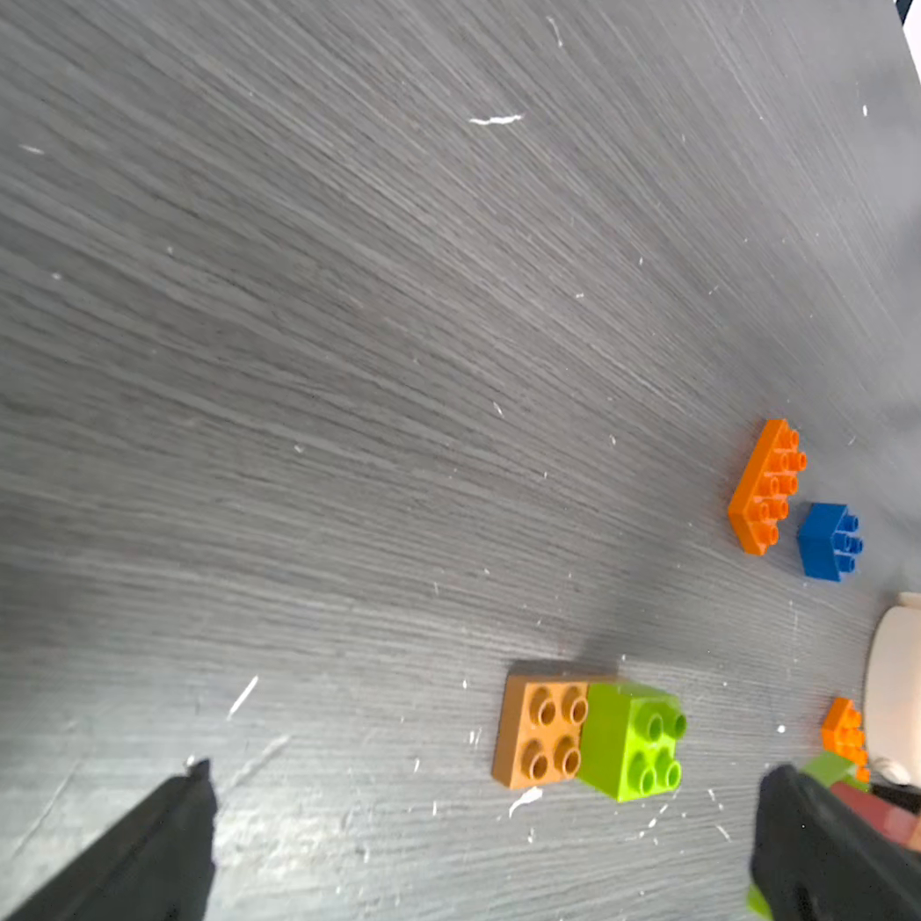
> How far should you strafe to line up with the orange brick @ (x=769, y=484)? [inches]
Looks like 5.9 in right.
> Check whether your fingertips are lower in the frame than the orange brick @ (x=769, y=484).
Yes.
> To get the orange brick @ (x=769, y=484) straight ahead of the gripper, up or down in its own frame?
Move down.
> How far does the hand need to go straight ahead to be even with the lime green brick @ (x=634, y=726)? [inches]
The lime green brick @ (x=634, y=726): 3.2 in.
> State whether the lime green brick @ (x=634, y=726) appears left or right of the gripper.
Right, no doubt.
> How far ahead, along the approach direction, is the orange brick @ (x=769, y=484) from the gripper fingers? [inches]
Approx. 8.0 in.
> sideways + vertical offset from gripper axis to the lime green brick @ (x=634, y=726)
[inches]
Move 2.1 in right and 2.8 in down.
